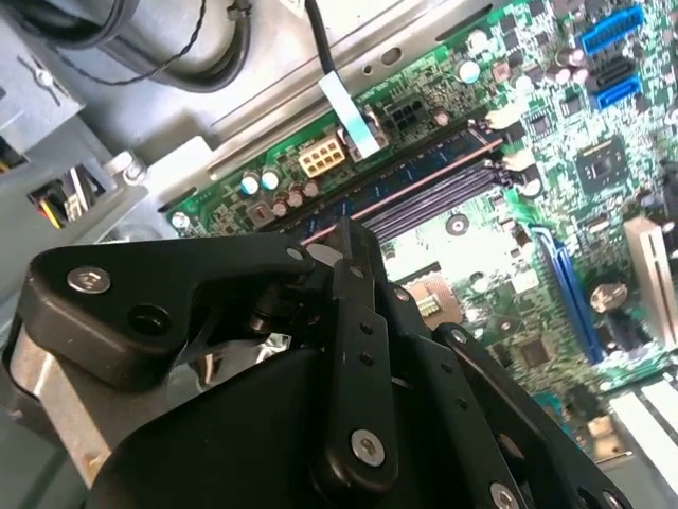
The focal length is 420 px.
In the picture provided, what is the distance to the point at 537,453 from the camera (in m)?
0.087

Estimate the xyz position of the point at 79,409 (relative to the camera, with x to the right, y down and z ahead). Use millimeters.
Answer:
(-38, 23, 62)

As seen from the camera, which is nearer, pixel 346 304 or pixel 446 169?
pixel 346 304

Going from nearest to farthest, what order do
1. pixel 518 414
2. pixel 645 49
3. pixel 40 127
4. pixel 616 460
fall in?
pixel 518 414, pixel 40 127, pixel 645 49, pixel 616 460

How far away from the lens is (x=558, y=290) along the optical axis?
0.744ft

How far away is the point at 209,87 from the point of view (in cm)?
18.5

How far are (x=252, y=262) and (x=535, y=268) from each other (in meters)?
0.181

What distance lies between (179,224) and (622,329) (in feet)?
0.829

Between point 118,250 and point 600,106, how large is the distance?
193mm

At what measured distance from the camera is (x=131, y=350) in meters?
0.063

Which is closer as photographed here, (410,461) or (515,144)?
(410,461)

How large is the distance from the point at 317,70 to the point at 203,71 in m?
0.051

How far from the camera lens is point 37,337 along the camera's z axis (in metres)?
0.066

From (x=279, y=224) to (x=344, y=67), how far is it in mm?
79

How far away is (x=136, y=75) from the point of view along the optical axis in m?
0.188

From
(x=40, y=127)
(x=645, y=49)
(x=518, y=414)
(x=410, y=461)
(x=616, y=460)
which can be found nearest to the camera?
(x=410, y=461)

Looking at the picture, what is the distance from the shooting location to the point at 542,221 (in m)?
0.213

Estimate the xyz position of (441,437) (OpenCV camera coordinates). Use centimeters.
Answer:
(1.8, 3.2, 7.4)

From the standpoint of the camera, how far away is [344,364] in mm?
77

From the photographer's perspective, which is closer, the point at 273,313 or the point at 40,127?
the point at 273,313

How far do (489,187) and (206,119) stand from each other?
0.454 feet

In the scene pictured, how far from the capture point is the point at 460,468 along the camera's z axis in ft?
0.219

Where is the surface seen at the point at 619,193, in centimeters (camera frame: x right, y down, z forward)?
(14.0, -3.0, 20.6)
